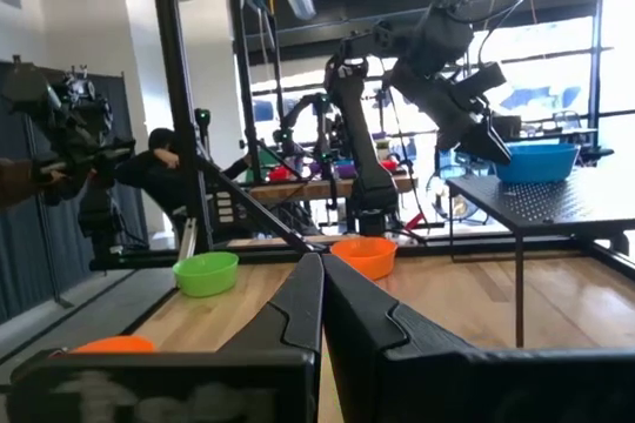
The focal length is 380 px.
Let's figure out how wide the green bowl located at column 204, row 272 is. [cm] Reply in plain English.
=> The true width of the green bowl located at column 204, row 272 is 11 centimetres.
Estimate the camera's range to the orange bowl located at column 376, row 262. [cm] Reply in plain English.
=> By my estimate, the orange bowl located at column 376, row 262 is 65 centimetres from the camera.
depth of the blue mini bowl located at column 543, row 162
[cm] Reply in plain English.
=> Seen from the camera, the blue mini bowl located at column 543, row 162 lies at a depth of 55 centimetres.
